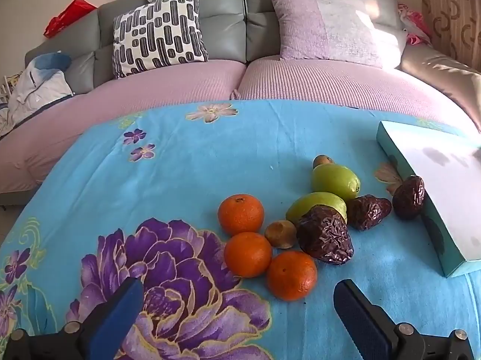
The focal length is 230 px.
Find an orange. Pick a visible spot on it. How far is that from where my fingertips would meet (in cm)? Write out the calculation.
Where the fingertips would meet: pixel (236, 271), depth ≈ 13.1 cm
Orange: pixel (248, 251), depth ≈ 15.7 cm
Forward = object depth − fingertip depth = 15.7 − 13.1 = 2.6 cm
Right of the fingertips ≈ 0.8 cm
Down from the fingertips ≈ -0.8 cm
Total distance = √(forward² + right² + down²) = √(2.6² + 0.8² + (-0.8)²) = 2.8 cm
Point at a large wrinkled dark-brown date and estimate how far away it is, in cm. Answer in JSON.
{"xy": [409, 196], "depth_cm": 17.3}
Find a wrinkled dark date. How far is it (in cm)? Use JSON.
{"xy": [322, 232], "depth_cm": 14.4}
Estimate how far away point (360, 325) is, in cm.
7.4
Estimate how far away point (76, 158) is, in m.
0.313
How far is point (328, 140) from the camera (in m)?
0.285
